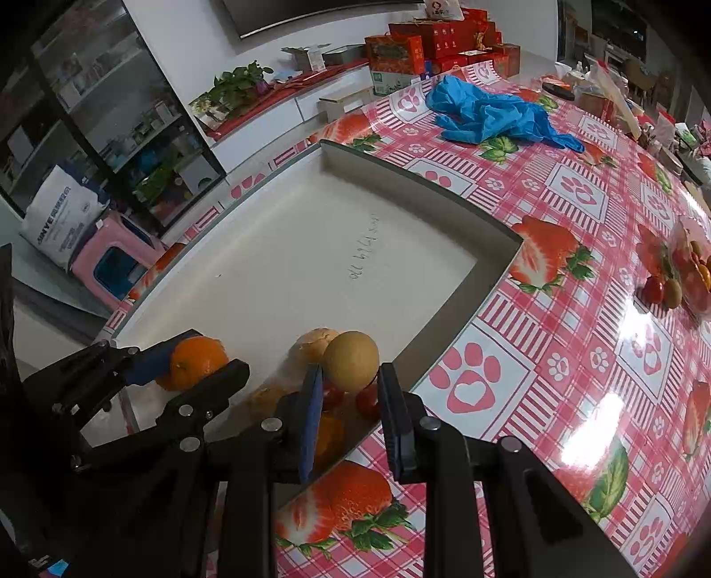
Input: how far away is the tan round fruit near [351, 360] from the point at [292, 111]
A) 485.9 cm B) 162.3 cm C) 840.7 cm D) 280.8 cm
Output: B
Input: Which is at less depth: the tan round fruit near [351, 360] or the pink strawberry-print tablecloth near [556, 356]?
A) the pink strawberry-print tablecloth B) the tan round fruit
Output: B
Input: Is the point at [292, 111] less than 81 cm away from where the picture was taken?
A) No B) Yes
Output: A
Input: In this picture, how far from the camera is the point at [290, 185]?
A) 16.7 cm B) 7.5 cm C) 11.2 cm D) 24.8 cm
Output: D
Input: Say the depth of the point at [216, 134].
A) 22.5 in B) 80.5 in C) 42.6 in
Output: C
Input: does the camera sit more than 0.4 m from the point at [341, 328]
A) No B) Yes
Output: A
